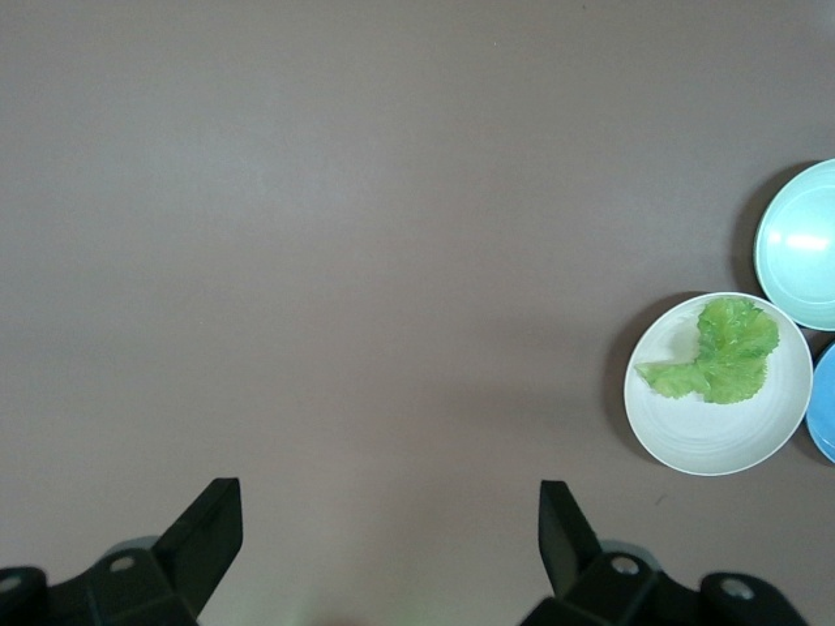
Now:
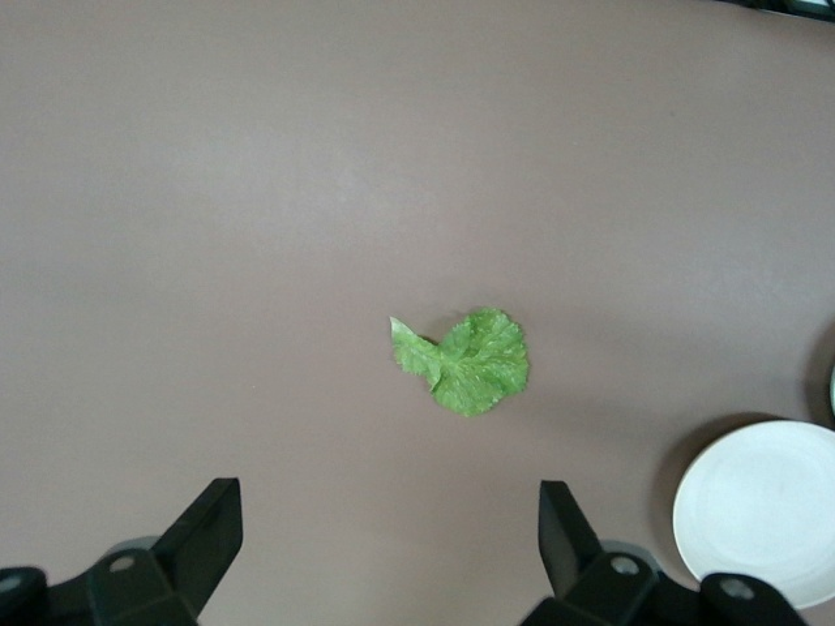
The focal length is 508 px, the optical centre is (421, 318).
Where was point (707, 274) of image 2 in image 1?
[634, 162]
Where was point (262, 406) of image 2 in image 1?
[211, 341]
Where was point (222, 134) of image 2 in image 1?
[137, 61]
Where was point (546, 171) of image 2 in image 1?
[470, 73]
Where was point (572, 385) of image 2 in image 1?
[517, 284]
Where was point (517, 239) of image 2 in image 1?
[449, 143]
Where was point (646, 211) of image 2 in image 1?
[570, 105]
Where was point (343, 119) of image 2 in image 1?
[262, 35]
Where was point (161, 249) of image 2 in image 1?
[85, 188]
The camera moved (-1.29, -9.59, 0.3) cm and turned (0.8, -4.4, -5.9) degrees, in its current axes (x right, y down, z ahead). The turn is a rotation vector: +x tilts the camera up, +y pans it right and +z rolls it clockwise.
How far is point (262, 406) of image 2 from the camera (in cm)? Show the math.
In image 1: (211, 341)
Lens distortion: small
Without the rotation = (211, 341) rotated by (-0.8, 4.4, 5.9) degrees = (254, 328)
Disparity in y = 328 - 406 = -78 px
Pixels from centre = 328 - 318 = 10 px
Depth = (focal length * move down - pixels from centre * move ahead) / disparity = (508 * (-9.59) - 10 * 0.3) / (-78) = (-4871.72 - 3) / (-78) = -4874.72 / (-78) = 62.5 cm
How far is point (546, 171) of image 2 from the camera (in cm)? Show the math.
In image 1: (470, 73)
Lens distortion: small
Without the rotation = (470, 73) rotated by (-0.8, 4.4, 5.9) degrees = (534, 87)
Disparity in y = 87 - 171 = -84 px
Pixels from centre = 87 - 318 = -231 px
Depth = (focal length * move down - pixels from centre * move ahead) / disparity = (508 * (-9.59) - (-231) * 0.3) / (-84) = (-4871.72 - (-69.3)) / (-84) = -4802.42 / (-84) = 57.2 cm
